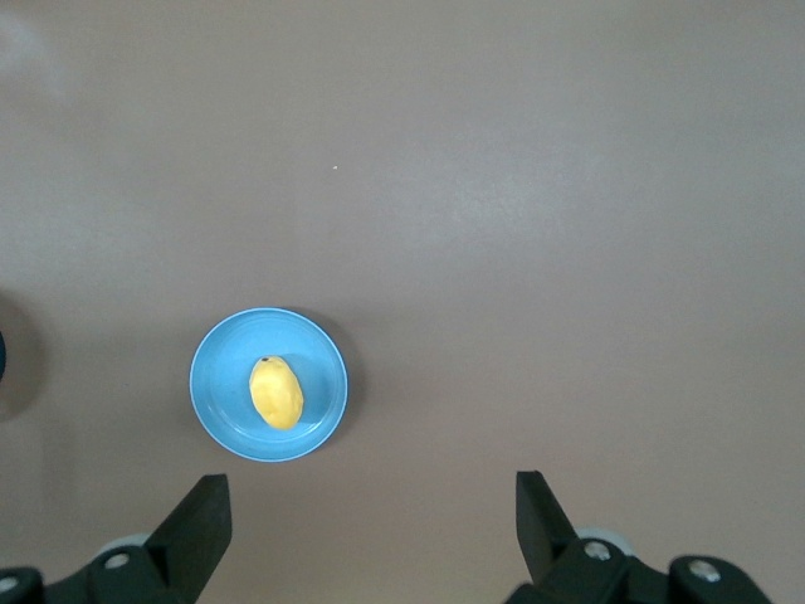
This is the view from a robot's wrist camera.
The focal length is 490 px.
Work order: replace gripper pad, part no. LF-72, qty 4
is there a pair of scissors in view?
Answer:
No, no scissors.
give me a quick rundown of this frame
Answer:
A yellow, lemon-like object sits on a round blue dish on a plain surface, with black gripper fingers at the bottom and a bit of a dark object at the left edge.
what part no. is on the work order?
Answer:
LF-72
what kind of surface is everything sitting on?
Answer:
It's a plain, smooth grey-beige surface with a slight sheen.
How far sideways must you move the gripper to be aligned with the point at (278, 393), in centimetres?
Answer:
Left by 13.4cm
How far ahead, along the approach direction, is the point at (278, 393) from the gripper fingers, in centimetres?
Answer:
Roughly 39.9cm
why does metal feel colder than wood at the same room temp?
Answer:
Metal conducts heat away from your skin faster than wood does.
